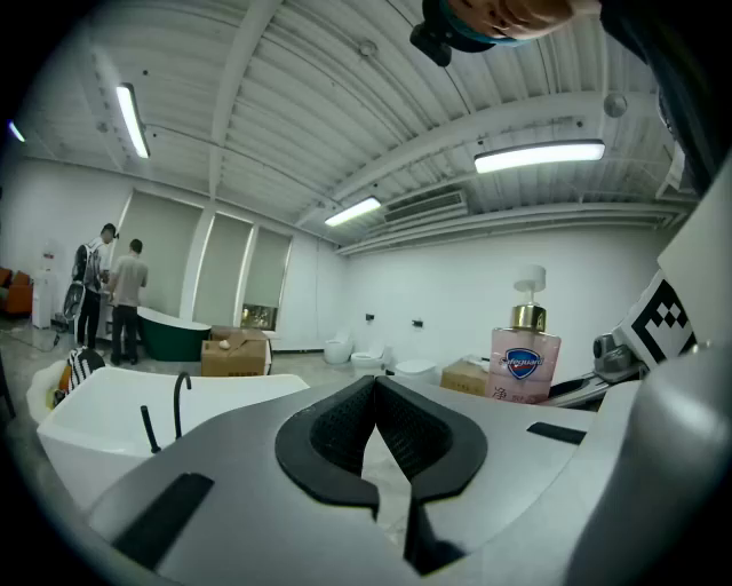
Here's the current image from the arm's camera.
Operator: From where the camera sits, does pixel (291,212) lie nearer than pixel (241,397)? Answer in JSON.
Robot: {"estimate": false}
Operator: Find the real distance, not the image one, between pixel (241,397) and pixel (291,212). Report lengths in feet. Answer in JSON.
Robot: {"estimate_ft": 10.5}
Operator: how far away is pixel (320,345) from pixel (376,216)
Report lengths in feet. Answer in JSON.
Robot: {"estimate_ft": 9.7}
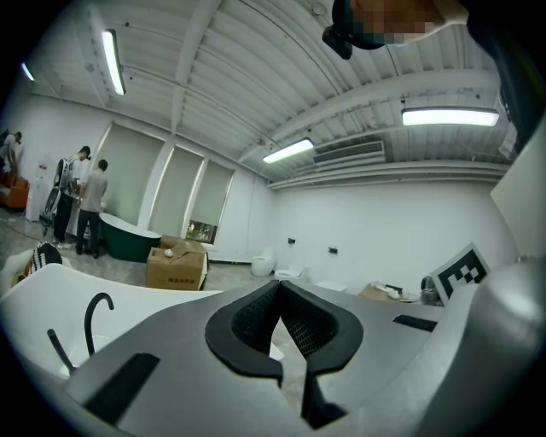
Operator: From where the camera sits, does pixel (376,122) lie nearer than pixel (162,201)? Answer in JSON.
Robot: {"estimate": true}
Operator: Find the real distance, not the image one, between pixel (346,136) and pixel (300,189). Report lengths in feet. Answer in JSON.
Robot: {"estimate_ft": 6.0}
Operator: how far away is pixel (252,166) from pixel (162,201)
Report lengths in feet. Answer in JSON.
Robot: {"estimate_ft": 7.5}
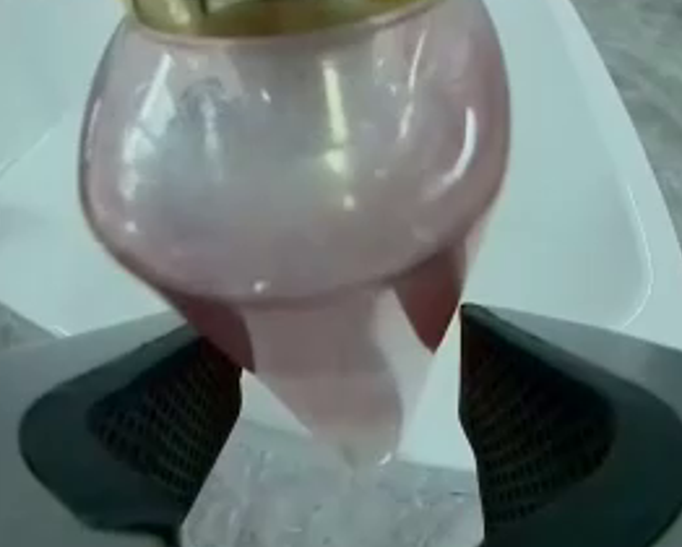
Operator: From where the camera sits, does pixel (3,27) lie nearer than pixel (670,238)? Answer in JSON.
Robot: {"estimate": false}
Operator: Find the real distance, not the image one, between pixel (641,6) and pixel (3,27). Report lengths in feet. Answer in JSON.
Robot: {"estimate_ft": 8.6}
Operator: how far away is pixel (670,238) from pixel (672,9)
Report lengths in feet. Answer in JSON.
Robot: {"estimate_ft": 7.4}
